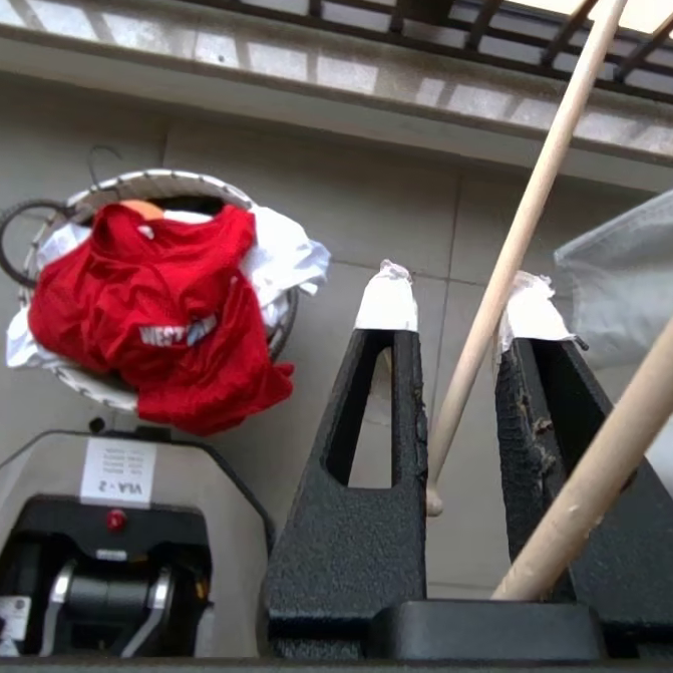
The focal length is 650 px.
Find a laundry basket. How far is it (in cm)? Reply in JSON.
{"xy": [176, 190], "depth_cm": 93.9}
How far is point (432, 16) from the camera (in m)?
0.992
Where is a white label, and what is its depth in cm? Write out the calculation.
Location: (117, 460)
Edge pixels: (83, 469), (152, 476)
Apparent size = √((152 − 83)² + (476 − 469)²) = 69 px
True size ≈ 10.0 cm
Distance = focal length × true size ÷ apparent size = 650 × 10.0 ÷ 69 = 94.2 cm
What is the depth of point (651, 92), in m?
1.051
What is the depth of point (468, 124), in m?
1.089
